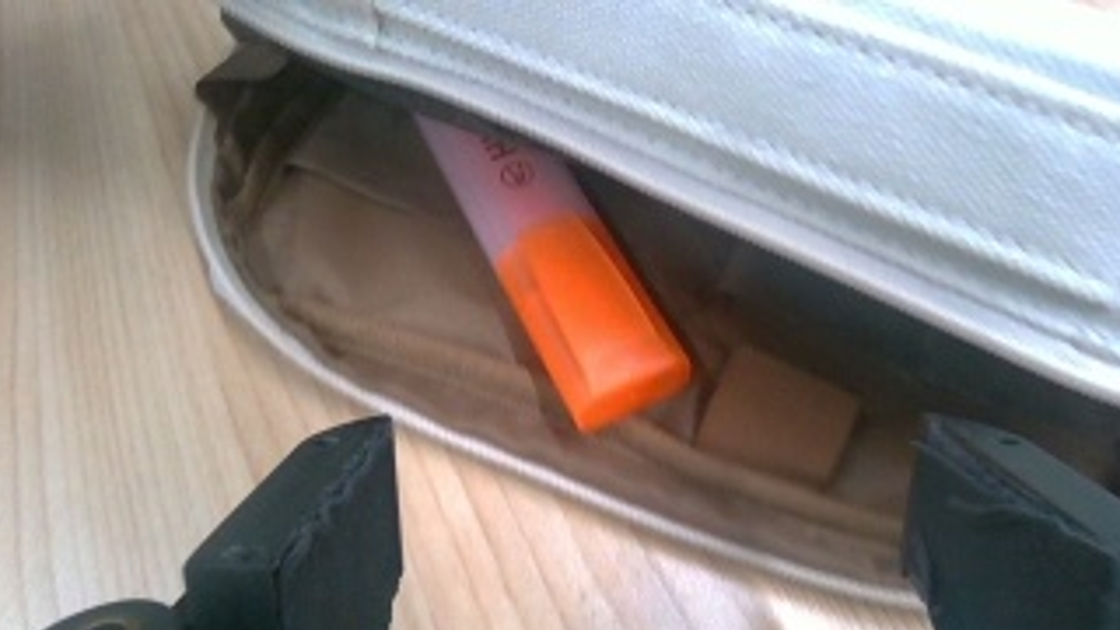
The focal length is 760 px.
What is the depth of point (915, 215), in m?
0.10
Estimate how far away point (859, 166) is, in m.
0.10
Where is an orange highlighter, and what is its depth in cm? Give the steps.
Location: (572, 295)
Opposite edges: (499, 282), (604, 225)
Apparent size = √((604 - 499)² + (282 - 225)²) = 119 px
Real size ≈ 2.4 cm
Distance = focal length · real size / apparent size = 760 · 2.4 / 119 = 15.3 cm
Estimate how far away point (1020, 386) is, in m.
0.15
